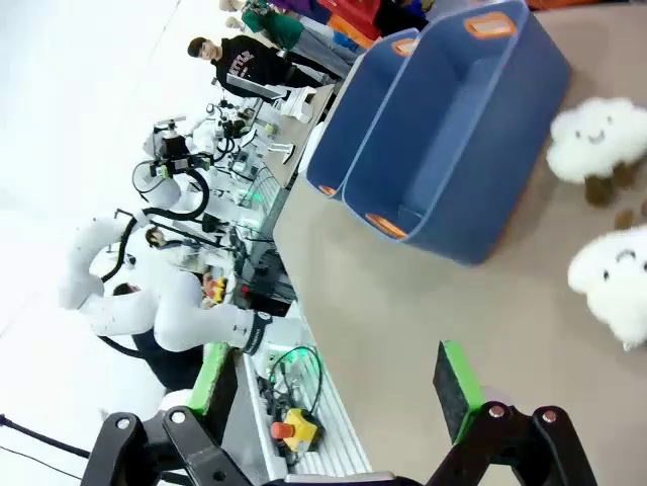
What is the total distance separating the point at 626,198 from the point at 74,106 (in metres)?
5.323

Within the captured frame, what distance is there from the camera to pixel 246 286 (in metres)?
2.137

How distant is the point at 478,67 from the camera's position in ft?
1.383

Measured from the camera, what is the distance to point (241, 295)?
2347 mm

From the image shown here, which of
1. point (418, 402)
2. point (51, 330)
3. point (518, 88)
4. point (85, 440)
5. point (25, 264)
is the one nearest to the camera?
point (518, 88)

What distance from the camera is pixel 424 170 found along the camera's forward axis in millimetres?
472

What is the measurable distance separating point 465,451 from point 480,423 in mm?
12

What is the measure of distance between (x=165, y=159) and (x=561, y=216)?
77.8cm

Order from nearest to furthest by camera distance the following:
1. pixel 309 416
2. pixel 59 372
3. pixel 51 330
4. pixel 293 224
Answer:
pixel 309 416 → pixel 293 224 → pixel 59 372 → pixel 51 330

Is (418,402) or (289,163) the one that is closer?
(418,402)

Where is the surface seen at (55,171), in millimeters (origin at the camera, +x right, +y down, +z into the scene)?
(-3567, -1024, 3836)

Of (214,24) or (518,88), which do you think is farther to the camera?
(214,24)

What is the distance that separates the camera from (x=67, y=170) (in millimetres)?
3915

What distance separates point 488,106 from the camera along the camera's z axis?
0.263m

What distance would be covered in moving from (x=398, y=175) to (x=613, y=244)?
1.052ft

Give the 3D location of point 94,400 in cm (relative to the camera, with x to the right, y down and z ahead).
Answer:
(-176.9, 116.0, 225.1)

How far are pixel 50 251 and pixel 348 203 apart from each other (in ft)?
15.918

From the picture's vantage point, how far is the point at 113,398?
2.374 meters

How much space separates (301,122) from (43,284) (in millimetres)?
3366

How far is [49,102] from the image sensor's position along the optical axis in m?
3.548

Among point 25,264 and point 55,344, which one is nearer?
point 55,344

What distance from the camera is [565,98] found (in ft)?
0.948

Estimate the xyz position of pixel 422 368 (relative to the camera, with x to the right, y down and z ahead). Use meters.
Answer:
(0.102, 0.124, 0.361)
